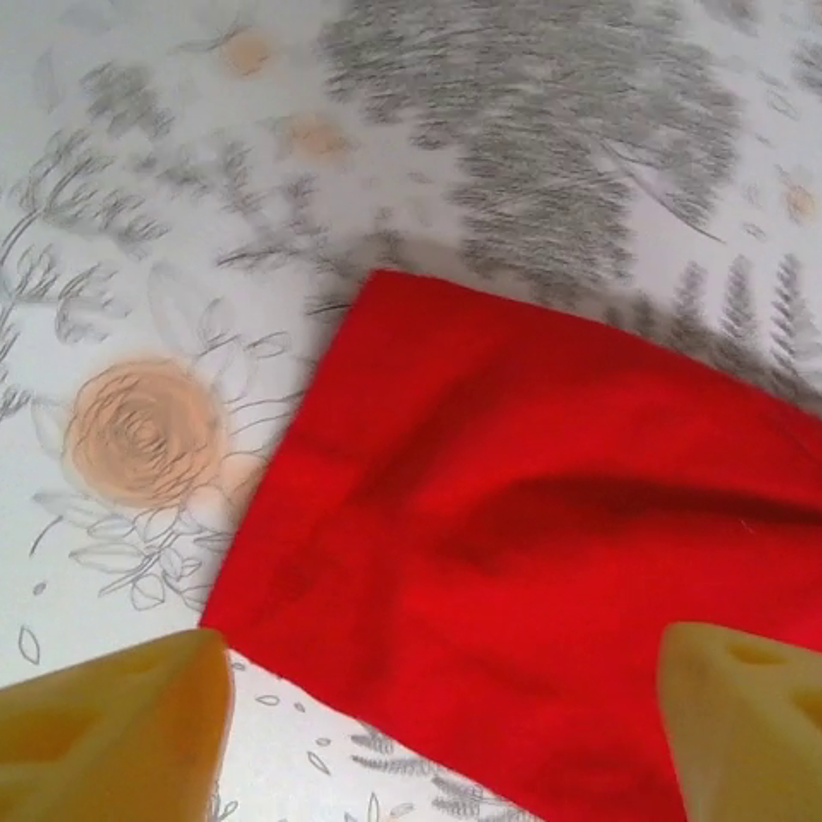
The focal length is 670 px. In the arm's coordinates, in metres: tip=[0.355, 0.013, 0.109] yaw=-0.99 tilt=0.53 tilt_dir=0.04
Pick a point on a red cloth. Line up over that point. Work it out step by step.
Red cloth: at (507, 488)
Going straight down, the gripper lands at: (348, 540)
Offset right in the image ~ 0.040 m
Offset up in the image ~ 0.013 m
Image right, in the arm's axes = (cos(yaw), sin(yaw)) = (cos(-0.99), sin(-0.99)) = (0.549, -0.836)
Image up, in the arm's axes = (-sin(yaw), cos(yaw)) = (0.836, 0.549)
Move = offset right * image right + offset up * image up = 0.040 * (0.549, -0.836) + 0.013 * (0.836, 0.549) = (0.033, -0.026) m
Goal = tip + move = (0.355, 0.013) + (0.033, -0.026) = (0.388, -0.013) m
Length of the move = sqrt(0.033**2 + (-0.026)**2) = 0.042 m
Lined up before moving (within 0.02 m)? 0.042 >= 0.02, so no
